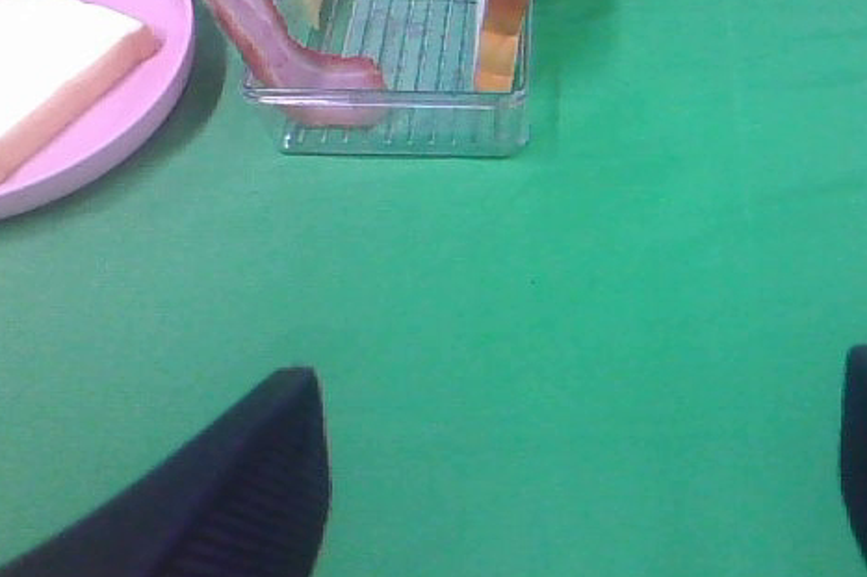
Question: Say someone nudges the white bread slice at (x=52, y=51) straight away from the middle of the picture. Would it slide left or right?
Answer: left

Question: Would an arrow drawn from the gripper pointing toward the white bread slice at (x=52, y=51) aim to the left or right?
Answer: left

